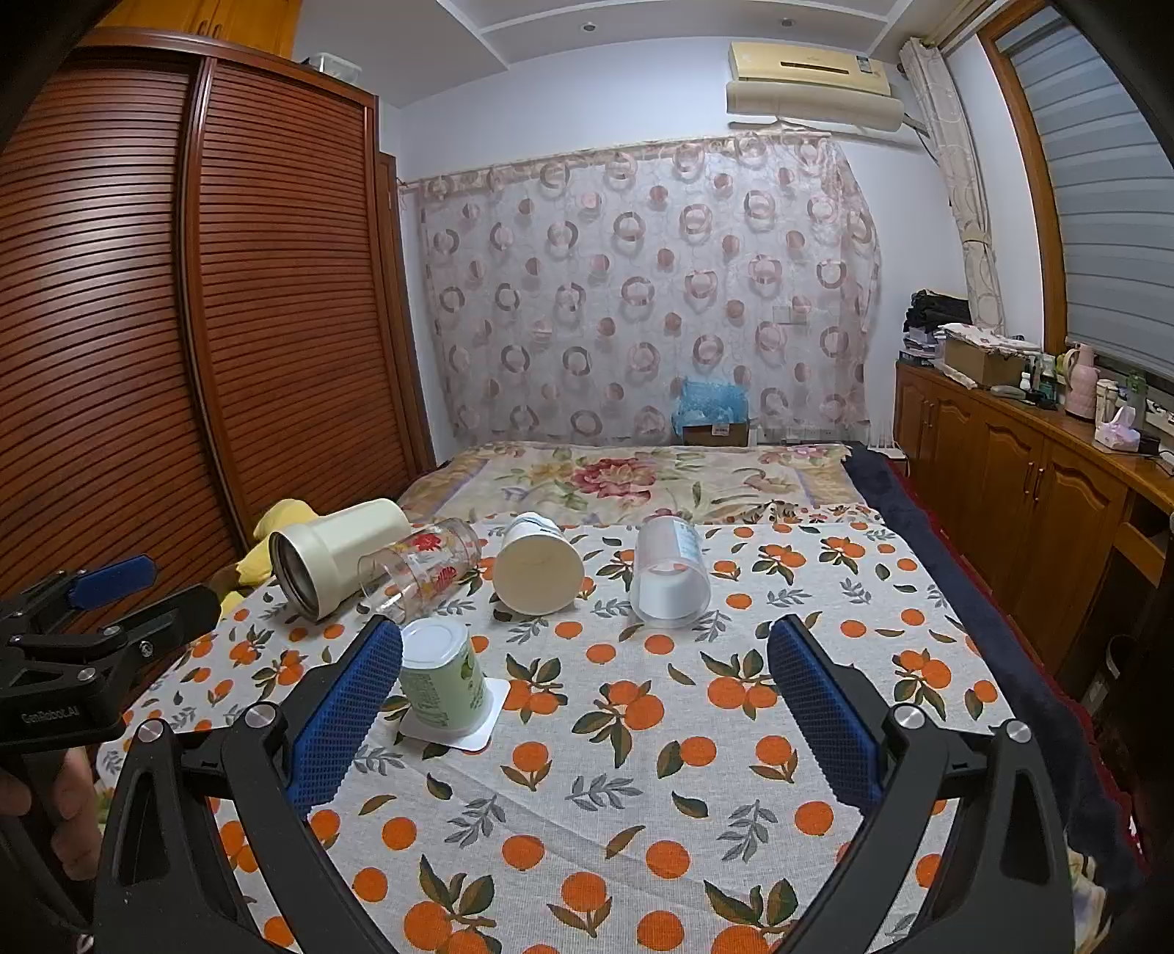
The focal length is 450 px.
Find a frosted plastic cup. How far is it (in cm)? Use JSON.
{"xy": [670, 581], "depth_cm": 32.2}
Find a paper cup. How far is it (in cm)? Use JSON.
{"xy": [442, 680], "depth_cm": 22.6}
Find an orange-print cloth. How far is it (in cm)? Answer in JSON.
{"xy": [646, 800], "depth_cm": 19.3}
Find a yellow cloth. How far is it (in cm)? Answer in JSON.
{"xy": [287, 511], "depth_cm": 67.0}
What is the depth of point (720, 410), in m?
2.03
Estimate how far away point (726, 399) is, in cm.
203.5
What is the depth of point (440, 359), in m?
2.34
